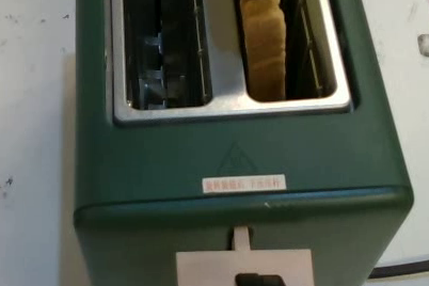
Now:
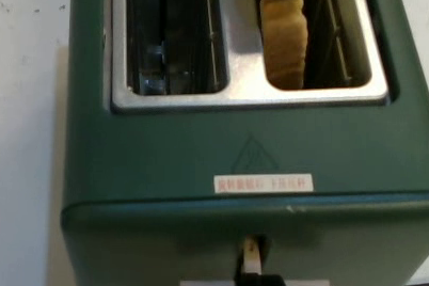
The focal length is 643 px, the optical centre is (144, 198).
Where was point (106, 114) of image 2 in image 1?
[109, 126]
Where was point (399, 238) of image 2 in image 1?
[363, 226]
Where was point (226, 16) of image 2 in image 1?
[211, 37]
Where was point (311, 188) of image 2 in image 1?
[284, 186]
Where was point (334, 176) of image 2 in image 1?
[304, 175]
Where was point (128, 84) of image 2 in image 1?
[128, 100]
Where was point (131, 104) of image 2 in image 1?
[130, 117]
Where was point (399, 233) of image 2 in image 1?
[362, 222]
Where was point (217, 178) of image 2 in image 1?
[205, 180]
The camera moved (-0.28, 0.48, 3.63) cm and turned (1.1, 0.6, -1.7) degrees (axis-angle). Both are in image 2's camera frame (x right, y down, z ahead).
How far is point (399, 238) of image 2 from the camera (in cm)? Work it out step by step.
Match in image 1: (363, 226)
Lens distortion: small
Corrected for the turn = (363, 226) rotated by (-1.1, -0.6, 1.7) degrees = (355, 245)
Disparity in x = 355 - 399 = -44 px
Pixels from centre = 355 - 144 = 211 px
Depth = (focal length · move right - pixels from centre · move ahead) / disparity = (643 · (-0.28) - 211 · 3.63) / (-44) = (-180.04 - 765.93) / (-44) = -945.97 / (-44) = 21.5 cm
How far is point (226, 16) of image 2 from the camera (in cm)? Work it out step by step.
Match in image 1: (211, 37)
Lens distortion: small
Corrected for the turn = (211, 37) rotated by (-1.1, -0.6, 1.7) degrees = (208, 52)
Disparity in y = 52 - 16 = 36 px
Pixels from centre = 52 - 198 = -146 px
Depth = (focal length · move down - pixels from centre · move ahead) / disparity = (643 · 0.48 - (-146) · 3.63) / 36 = (308.64 - (-529.98)) / 36 = 838.62 / 36 = 23.3 cm
